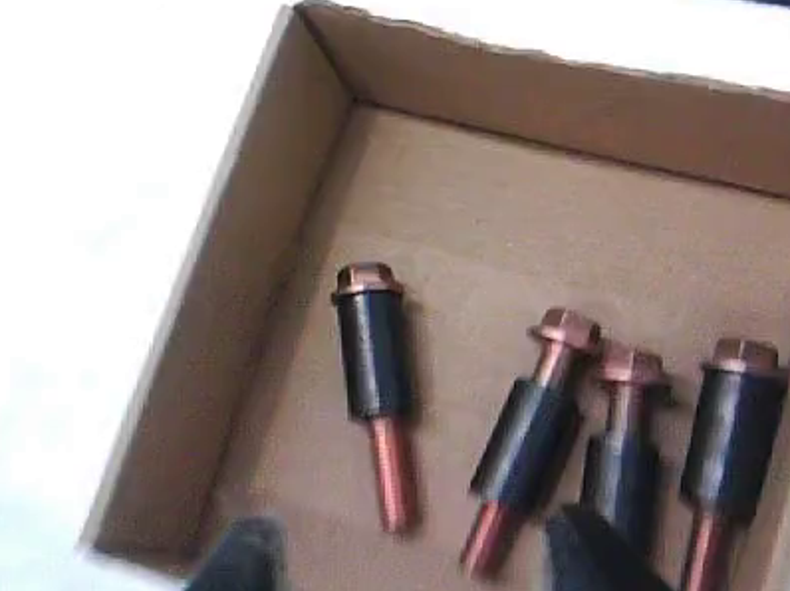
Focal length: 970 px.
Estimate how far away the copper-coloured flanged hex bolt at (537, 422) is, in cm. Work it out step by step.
Physical size ≈ 7.6 cm
Edges: (478, 576), (580, 313)
Apparent size = √((580 − 478)² + (576 − 313)²) = 282 px
Distance from the camera = focal length × physical size ÷ apparent size = 970 × 7.6 ÷ 282 = 26.1 cm
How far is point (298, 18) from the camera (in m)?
0.263
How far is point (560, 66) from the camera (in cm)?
23.9
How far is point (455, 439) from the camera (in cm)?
27.3
